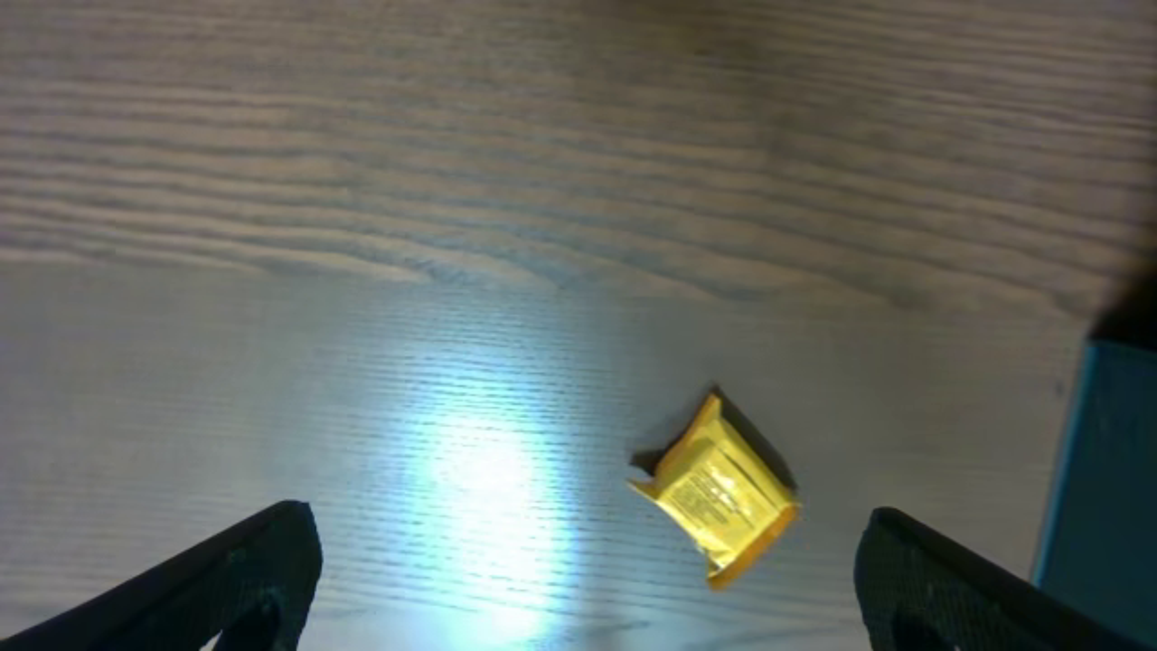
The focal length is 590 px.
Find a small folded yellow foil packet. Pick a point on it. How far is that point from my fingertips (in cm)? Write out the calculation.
Where the fingertips would meet: at (576, 534), depth ≈ 9.5 cm
Small folded yellow foil packet: at (718, 492), depth ≈ 27.4 cm
Ahead = object depth - fingertip depth = 27.4 - 9.5 = 17.9 cm
Right of the fingertips ≈ 6.4 cm
Down from the fingertips ≈ 4.4 cm
Total distance = √(ahead² + right² + down²) = √(17.9² + 6.4² + 4.4²) = 19.5 cm
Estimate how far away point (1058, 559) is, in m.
0.301
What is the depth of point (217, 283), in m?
0.276
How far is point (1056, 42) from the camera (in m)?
0.257
